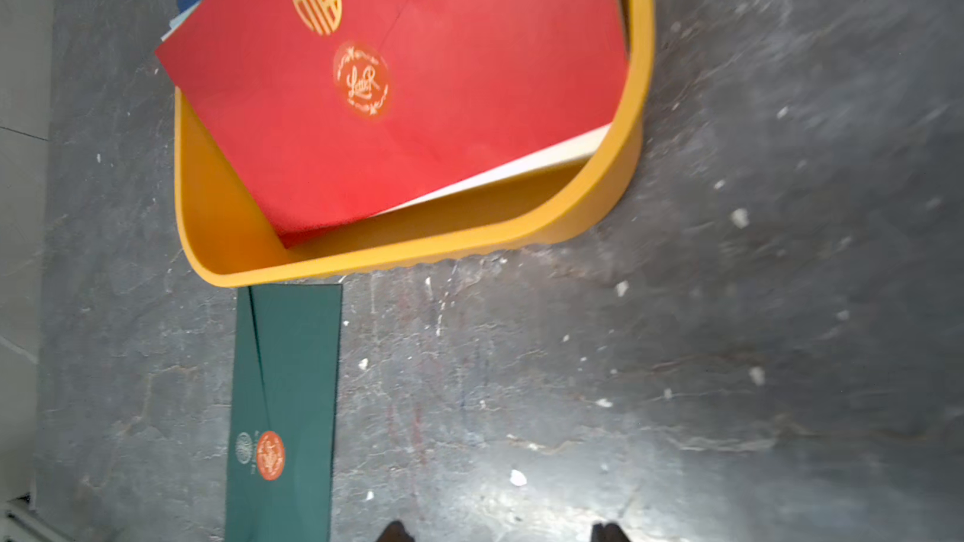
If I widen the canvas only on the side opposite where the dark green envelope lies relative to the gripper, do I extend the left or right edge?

right

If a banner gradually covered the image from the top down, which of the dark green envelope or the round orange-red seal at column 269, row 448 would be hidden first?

the dark green envelope

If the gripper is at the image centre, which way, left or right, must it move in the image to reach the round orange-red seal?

left

